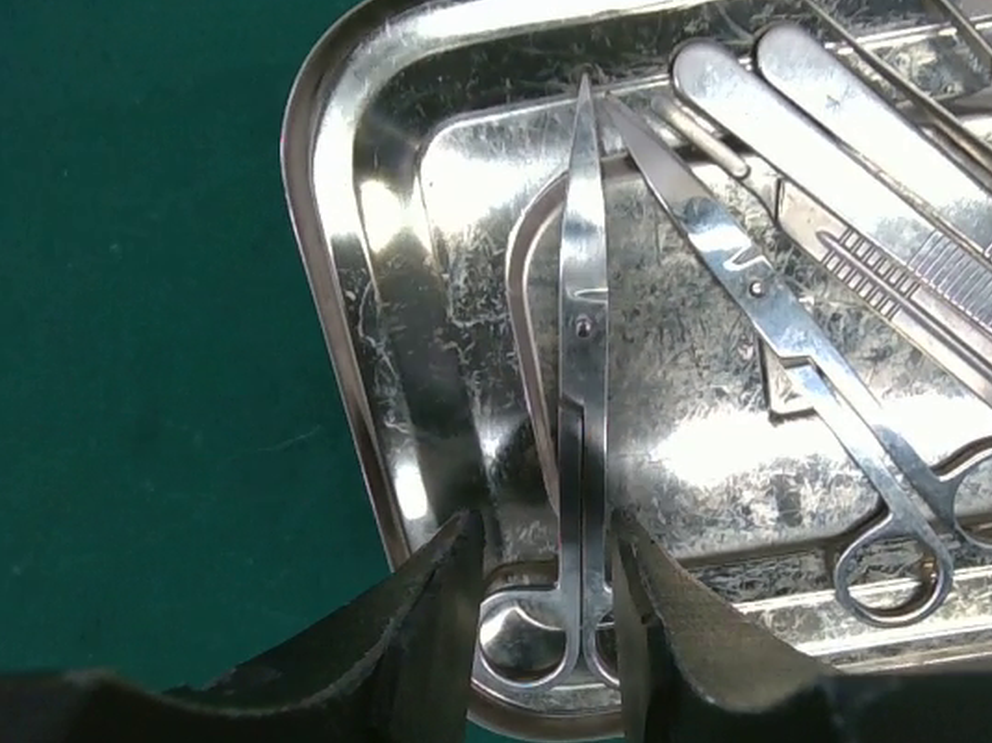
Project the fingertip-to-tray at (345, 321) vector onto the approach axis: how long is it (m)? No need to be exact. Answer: 0.03
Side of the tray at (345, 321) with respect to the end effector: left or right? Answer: left
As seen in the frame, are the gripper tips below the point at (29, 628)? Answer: no
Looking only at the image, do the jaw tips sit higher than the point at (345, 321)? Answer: no
